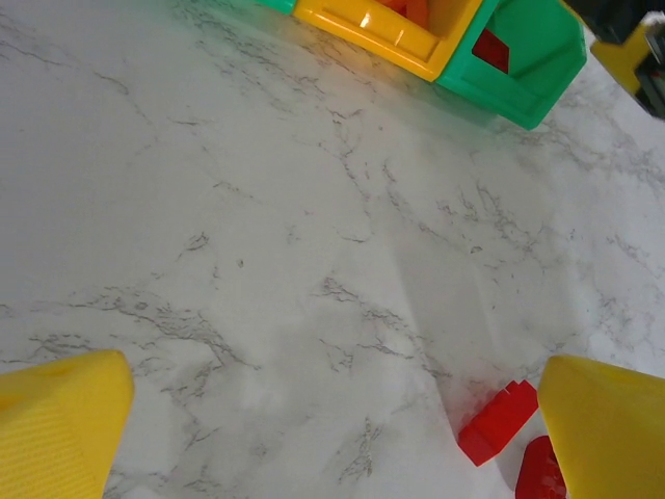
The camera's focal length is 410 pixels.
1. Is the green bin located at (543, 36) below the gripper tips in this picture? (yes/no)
No.
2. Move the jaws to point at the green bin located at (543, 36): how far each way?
That's 18.5 cm right and 5.9 cm up.
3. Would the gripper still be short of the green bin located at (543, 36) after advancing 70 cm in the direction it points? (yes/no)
No
